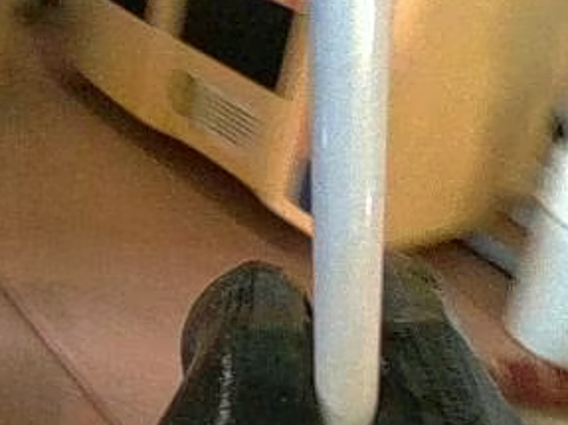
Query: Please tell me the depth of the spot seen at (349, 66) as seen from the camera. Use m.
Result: approx. 0.066 meters
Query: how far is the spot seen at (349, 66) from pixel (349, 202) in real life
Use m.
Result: approx. 0.011 meters
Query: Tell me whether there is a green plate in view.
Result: No, there is no green plate in view.
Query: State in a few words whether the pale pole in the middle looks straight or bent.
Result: Straight, not bent
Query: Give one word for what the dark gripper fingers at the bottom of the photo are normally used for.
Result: Gripping
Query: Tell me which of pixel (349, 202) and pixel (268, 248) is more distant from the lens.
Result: pixel (268, 248)
